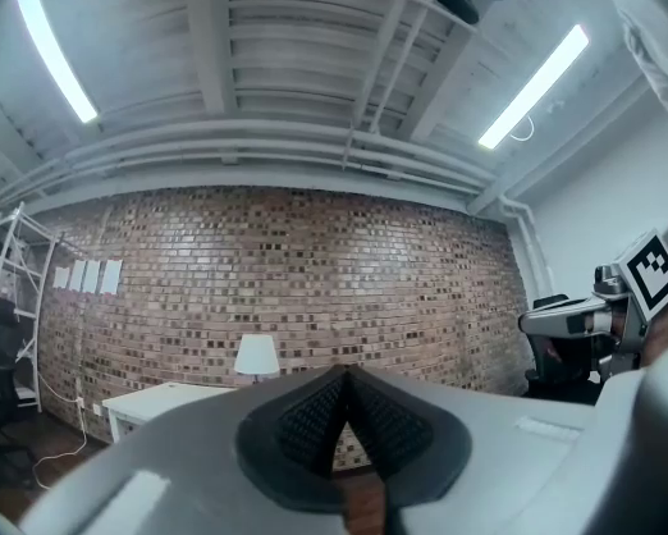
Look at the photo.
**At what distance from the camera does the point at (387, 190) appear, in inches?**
75.4 inches.

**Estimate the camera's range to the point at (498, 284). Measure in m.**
1.839 meters.

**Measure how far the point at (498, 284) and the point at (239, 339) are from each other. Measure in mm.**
2667 millimeters.

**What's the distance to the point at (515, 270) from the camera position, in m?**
2.004 meters.

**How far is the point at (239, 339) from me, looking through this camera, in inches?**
47.6 inches.

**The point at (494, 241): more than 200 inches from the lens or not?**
No.

